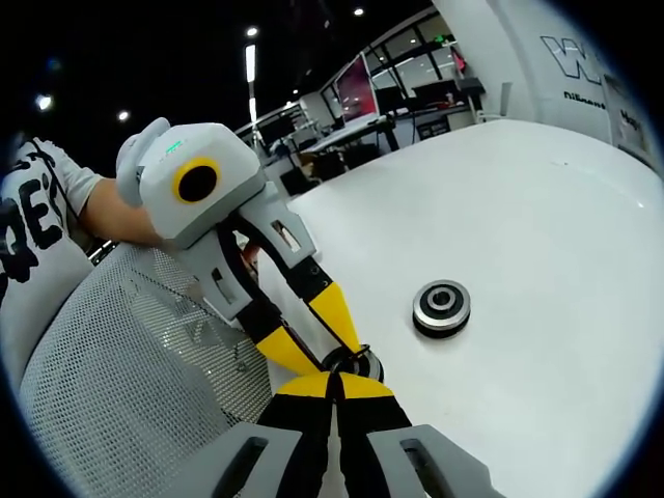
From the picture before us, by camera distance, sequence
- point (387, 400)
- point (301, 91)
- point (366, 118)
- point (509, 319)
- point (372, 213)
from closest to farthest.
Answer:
point (387, 400)
point (509, 319)
point (372, 213)
point (366, 118)
point (301, 91)

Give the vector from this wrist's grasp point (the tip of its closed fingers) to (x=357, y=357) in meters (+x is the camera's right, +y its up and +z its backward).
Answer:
(0.010, 0.003, -0.002)

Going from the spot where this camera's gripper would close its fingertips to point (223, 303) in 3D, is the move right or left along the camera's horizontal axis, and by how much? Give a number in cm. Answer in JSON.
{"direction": "left", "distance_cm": 7.2}

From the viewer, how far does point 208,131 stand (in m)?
0.08

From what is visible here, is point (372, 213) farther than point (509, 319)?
Yes

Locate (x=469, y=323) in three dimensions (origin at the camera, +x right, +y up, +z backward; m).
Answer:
(0.093, -0.042, -0.128)

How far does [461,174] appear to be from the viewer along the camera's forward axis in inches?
11.82

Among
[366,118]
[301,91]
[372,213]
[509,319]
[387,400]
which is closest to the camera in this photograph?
[387,400]

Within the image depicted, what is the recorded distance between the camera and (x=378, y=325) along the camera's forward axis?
16.2 cm

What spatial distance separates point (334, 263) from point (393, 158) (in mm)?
407

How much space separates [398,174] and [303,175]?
9.263 ft

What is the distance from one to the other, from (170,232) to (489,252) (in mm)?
241

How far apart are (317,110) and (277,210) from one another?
4.46m

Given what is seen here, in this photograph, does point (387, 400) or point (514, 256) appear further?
point (514, 256)

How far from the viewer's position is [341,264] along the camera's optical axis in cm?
24.2

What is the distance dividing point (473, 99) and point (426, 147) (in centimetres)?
185.5

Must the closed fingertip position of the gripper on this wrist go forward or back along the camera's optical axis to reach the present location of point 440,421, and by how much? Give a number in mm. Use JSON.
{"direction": "back", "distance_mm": 37}

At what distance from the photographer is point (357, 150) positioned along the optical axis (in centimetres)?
202.1

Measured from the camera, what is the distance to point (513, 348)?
0.10m

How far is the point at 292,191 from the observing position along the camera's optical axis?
9.958 feet

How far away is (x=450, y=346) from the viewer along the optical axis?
123 millimetres

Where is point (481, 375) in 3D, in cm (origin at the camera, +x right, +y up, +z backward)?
(8.9, -6.8, -9.7)

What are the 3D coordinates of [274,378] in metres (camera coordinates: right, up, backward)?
(-0.050, -0.095, -0.159)

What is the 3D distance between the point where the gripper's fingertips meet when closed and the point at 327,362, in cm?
1.3

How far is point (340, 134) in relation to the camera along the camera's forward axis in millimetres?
572

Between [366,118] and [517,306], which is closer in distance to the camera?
[517,306]
